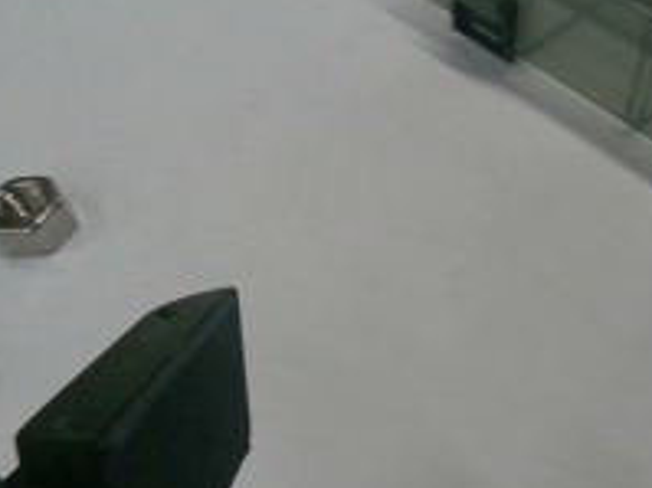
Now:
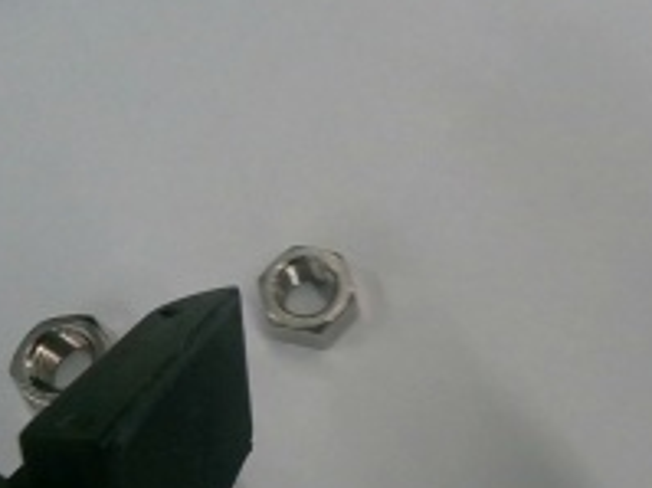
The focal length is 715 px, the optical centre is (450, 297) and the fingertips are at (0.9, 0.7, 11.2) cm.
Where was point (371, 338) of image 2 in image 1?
[90, 238]
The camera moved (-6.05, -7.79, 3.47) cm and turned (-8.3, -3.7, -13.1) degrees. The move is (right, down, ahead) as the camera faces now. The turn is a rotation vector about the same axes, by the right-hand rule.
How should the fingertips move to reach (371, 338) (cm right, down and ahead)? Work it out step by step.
Match in image 1: (90, 238)
Lens distortion: small
With the camera's turn undone = (90, 238) rotated by (8.3, 3.7, 13.1) degrees = (170, 60)
Disparity in y = 60 - 338 = -278 px
Pixels from centre = 60 - 297 = -237 px
Depth = (focal length · move down - pixels from centre · move ahead) / disparity = (715 · (-7.79) - (-237) · 3.47) / (-278) = (-5569.85 - (-822.39)) / (-278) = -4747.46 / (-278) = 17.1 cm
Right of the camera = (x - centre x) · depth / focal length = (371 - 450) · 17.1 / 715 = -1.9 cm
Down from the camera = (y - centre y) · depth / focal length = (338 - 297) · 17.1 / 715 = 1.0 cm
Offset = (right, down, depth) - fingertips = (-1.9, 1.0, 17.1) - (0.9, 0.7, 11.2) = (-2.8, 0.3, 5.9) cm
Would closing now pinch that exact spot? no
